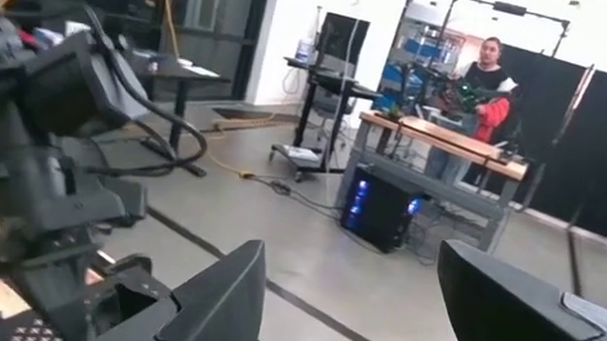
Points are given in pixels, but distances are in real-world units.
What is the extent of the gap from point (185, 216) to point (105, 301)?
2.344 m

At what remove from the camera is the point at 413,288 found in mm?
2620

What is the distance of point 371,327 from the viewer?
215.3 centimetres

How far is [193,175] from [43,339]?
9.909 ft

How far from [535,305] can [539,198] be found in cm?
525.9

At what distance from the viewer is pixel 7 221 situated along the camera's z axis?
0.314 meters

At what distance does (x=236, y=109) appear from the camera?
555.8cm

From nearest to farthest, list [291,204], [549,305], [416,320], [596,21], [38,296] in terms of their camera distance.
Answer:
[549,305] → [38,296] → [416,320] → [291,204] → [596,21]

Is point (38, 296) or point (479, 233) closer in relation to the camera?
point (38, 296)

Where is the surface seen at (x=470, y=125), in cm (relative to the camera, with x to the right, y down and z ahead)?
(130.9, -34.8, 323.0)

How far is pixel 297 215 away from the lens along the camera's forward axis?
3.183 m

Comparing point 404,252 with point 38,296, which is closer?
point 38,296

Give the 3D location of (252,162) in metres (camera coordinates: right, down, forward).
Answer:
(-0.472, -0.077, 3.945)

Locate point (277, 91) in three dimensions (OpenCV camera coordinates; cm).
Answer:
(-36.2, -110.6, 589.8)

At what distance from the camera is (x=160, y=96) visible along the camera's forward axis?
4.591m

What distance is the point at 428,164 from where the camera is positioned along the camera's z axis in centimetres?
340.5

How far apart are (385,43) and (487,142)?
239.9 centimetres

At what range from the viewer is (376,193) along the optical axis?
9.770 feet

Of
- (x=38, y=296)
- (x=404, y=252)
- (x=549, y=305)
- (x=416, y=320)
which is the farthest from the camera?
(x=404, y=252)

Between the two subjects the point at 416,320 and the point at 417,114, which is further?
the point at 417,114

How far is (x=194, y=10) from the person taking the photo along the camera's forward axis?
4.796m

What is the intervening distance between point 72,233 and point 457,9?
3.690 metres

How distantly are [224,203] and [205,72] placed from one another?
3.298 feet
